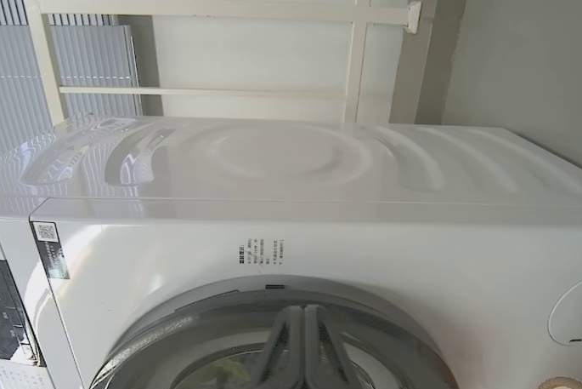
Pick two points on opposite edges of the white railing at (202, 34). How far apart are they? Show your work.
True size ≈ 75.8 cm
Opposite edges: (31, 34), (365, 34)
Size in the image = 365 - 31 = 334 px
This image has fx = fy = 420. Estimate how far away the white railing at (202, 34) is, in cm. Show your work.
Depth = focal length * true size / size in the image = 420 * 75.8 / 334 = 95.3 cm
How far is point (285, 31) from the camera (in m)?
0.999
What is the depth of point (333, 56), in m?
1.029
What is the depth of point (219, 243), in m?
0.400
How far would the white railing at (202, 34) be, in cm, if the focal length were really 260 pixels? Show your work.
Depth = focal length * true size / size in the image = 260 * 75.8 / 334 = 59.0 cm
